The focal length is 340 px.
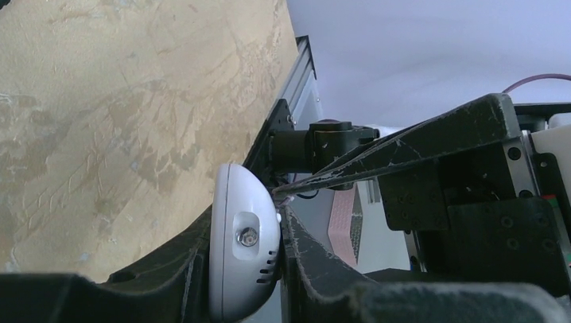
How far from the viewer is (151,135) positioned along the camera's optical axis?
0.930ft

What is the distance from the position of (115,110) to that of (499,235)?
0.253 meters

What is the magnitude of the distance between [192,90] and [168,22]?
67 mm

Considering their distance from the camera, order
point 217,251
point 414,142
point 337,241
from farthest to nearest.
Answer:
1. point 337,241
2. point 414,142
3. point 217,251

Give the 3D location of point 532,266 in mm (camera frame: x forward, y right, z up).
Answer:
(156, 109, -47)

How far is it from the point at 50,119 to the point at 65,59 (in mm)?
41

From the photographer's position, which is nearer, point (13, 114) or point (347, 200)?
point (13, 114)

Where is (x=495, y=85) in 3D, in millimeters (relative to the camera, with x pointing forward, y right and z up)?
(662, 401, 145)

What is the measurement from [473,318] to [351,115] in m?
0.781

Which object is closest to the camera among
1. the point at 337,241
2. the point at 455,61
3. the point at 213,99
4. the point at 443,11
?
the point at 213,99

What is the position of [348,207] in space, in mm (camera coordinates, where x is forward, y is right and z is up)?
(871, 158, -115)

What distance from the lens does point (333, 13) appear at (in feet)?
2.113

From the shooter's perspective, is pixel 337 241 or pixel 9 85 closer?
pixel 9 85

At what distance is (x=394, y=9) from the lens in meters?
0.612

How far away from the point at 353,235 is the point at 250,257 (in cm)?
81.8

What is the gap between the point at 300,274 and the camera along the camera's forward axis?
0.076m

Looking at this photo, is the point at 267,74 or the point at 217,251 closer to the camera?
the point at 217,251

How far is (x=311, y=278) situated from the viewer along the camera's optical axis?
7.3cm

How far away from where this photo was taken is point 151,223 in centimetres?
28.4

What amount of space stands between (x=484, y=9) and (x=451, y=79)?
0.137 metres

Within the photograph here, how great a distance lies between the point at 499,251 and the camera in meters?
0.165

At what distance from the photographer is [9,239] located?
0.181m

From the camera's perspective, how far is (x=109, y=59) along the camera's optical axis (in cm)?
24.2
